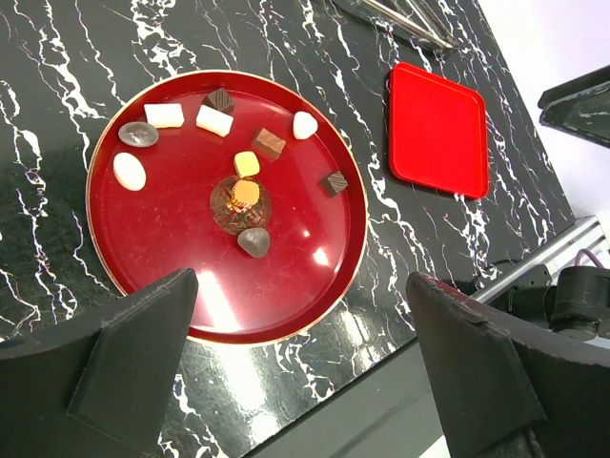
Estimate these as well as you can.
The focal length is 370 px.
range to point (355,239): 18.0 in
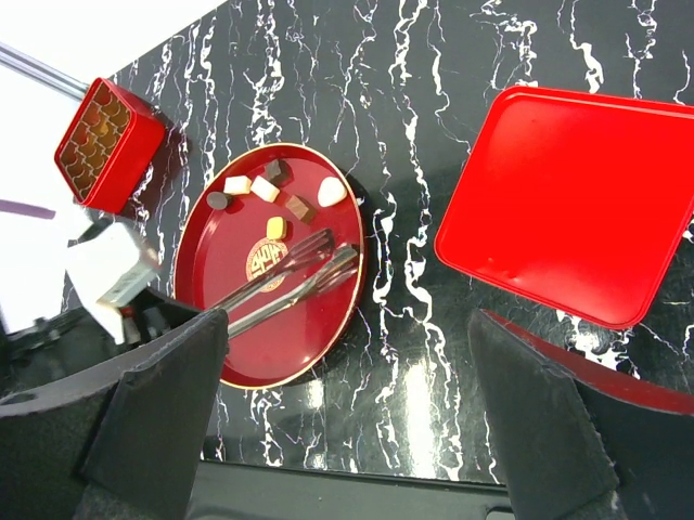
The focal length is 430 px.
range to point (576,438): 3.1 in
